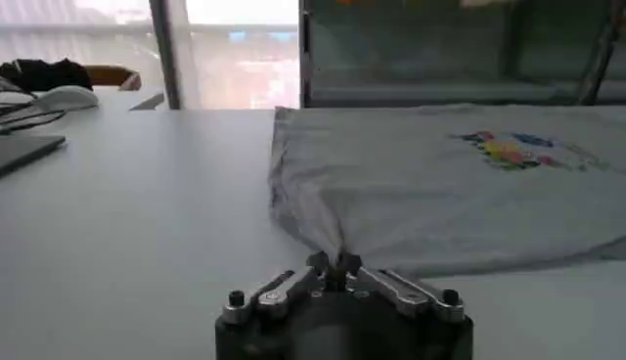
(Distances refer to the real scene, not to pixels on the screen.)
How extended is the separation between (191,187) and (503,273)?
276 mm

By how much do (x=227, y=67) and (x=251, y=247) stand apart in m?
1.65

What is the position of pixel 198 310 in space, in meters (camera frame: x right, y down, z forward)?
(-0.067, 0.073, 0.186)

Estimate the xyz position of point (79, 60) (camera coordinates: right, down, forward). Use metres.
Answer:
(-1.246, -0.659, 1.701)

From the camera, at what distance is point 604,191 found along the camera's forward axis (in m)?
0.32

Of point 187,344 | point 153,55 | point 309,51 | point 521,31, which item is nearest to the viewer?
point 187,344

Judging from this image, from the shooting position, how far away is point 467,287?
20.5 cm

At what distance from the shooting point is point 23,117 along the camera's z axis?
0.51m

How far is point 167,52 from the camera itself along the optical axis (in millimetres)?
1652

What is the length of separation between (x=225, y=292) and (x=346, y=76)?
1.24 metres

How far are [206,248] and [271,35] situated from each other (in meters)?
1.59

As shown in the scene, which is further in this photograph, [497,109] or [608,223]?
[497,109]

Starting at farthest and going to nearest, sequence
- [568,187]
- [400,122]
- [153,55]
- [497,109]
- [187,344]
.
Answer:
[153,55] > [497,109] > [400,122] > [568,187] > [187,344]

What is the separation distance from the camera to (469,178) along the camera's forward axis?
343 mm

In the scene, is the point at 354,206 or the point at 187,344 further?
the point at 354,206

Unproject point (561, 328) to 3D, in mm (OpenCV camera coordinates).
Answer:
(139, 80, 179)

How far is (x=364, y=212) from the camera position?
28.1 cm

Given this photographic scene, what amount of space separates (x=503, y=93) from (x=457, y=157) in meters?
0.97

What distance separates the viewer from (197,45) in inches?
64.91

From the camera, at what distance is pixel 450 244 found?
0.24m

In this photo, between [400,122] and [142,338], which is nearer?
[142,338]

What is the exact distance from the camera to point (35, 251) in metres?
0.23

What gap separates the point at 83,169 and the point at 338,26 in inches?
51.53
